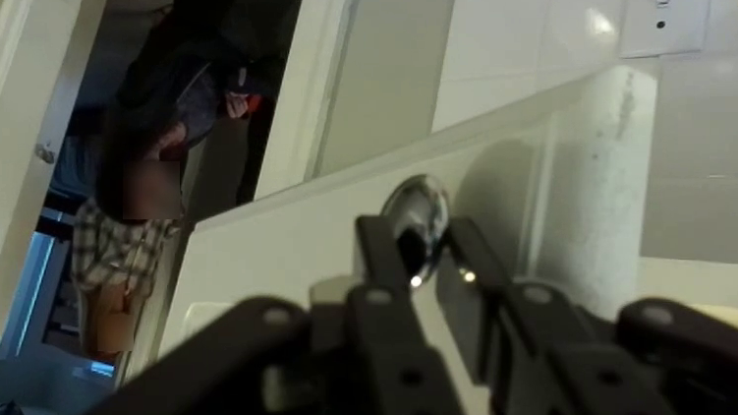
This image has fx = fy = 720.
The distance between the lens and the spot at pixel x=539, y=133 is 19 cm.
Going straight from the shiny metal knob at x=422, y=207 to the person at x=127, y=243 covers 325 cm.
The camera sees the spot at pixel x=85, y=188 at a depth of 337 cm.
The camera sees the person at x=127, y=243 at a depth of 323 cm.
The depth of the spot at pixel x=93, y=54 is 332 cm.
